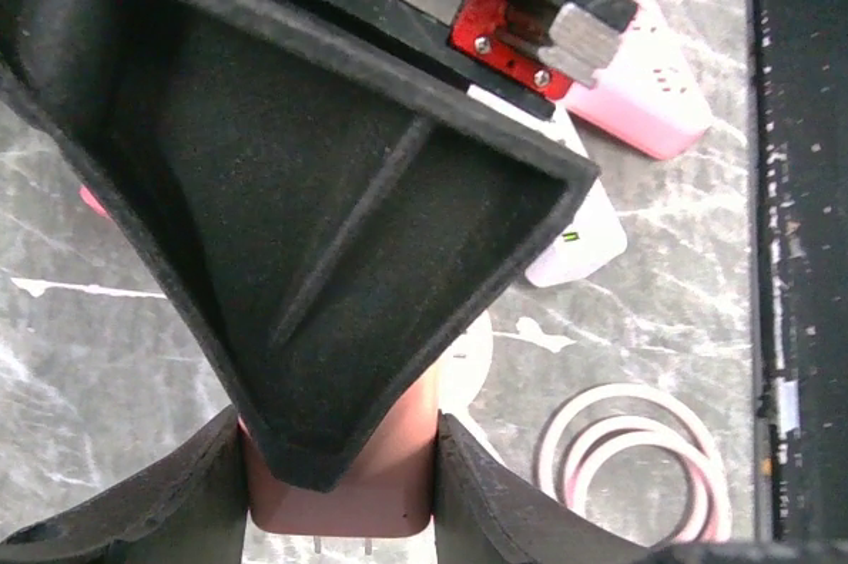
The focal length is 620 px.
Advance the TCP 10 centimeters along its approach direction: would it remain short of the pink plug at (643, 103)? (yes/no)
yes
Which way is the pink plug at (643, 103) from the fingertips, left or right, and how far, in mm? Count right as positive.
+155
